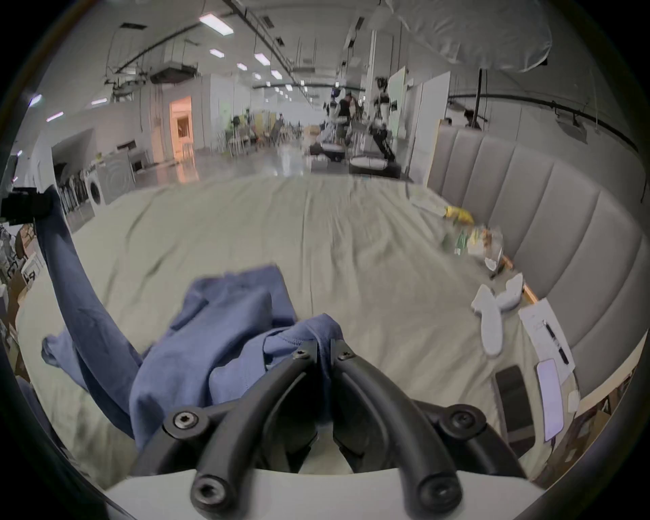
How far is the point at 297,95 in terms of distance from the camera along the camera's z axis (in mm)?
4815

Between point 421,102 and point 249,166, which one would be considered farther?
point 249,166

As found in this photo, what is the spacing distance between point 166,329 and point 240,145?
553.6cm

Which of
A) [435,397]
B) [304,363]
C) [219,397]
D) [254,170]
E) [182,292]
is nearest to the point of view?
[304,363]

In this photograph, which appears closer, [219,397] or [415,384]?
[219,397]

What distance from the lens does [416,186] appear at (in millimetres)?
874

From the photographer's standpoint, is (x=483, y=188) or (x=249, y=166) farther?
(x=249, y=166)

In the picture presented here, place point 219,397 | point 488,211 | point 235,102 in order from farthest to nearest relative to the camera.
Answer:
point 235,102 → point 488,211 → point 219,397

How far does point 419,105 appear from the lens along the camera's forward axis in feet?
7.33

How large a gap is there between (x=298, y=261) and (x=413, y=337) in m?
0.24

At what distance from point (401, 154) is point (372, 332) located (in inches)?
153.90

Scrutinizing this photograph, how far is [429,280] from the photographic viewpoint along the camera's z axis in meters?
0.34

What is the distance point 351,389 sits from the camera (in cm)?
6.8

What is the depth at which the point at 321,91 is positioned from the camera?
474.7 centimetres

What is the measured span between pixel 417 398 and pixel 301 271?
0.27 meters

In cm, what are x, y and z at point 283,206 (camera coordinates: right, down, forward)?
(-12.7, -16.3, 55.6)

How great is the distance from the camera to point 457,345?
0.23 meters

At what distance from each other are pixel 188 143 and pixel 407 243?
741.0cm

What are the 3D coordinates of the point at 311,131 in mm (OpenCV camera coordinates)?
(-462, -4296, 5521)

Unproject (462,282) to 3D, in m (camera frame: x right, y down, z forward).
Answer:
(0.294, 0.047, 0.342)

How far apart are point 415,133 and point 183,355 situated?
3686mm

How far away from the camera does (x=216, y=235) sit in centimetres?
41.4

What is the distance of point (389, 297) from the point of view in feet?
1.01
